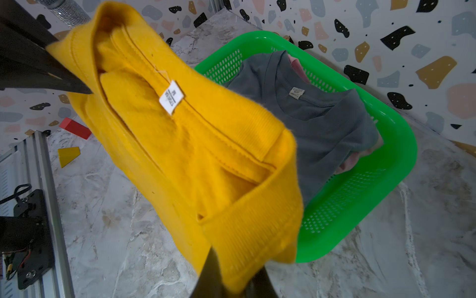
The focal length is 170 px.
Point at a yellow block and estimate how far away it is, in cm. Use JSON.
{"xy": [67, 153], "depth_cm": 44.9}
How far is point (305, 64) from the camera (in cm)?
31.6
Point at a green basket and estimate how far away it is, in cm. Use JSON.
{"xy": [354, 190], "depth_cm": 24.2}
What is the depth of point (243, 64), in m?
0.337
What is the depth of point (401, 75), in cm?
32.3
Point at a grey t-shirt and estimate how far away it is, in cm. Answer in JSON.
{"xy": [328, 120], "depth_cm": 25.6}
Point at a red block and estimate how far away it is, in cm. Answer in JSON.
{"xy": [68, 124], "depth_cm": 43.4}
